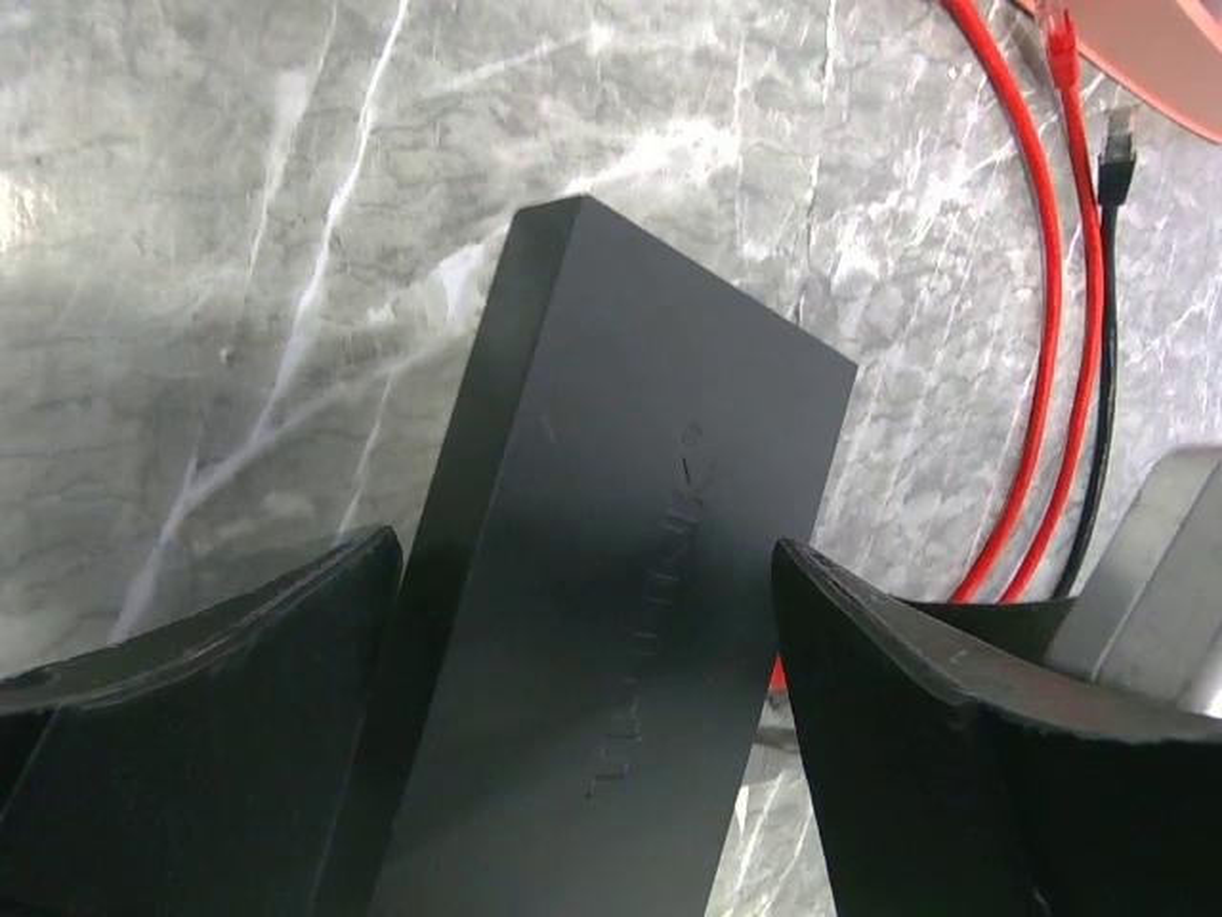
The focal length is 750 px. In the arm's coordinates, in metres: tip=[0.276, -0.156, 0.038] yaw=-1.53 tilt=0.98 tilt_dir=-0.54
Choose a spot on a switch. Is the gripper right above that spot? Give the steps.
Switch: pixel (611, 574)
Where the gripper would land: (578, 552)
Error right in the image ≈ 0.005 m
Error up in the image ≈ -0.004 m
Image right, in the arm's axes = (cos(yaw), sin(yaw)) = (cos(-1.53), sin(-1.53)) = (0.041, -0.999)
Image up, in the arm's axes = (-sin(yaw), cos(yaw)) = (0.999, 0.041)
Move = error right × image right + error up × image up = 0.005 × (0.041, -0.999) + (-0.004) × (0.999, 0.041) = (-0.004, -0.005) m
Goal = tip + move = (0.276, -0.156) + (-0.004, -0.005) = (0.272, -0.161) m
Distance to move = √((-0.004)² + (-0.005)²) = 0.006 m
Lined up (within 0.02 m)? 0.006 < 0.02, so yes
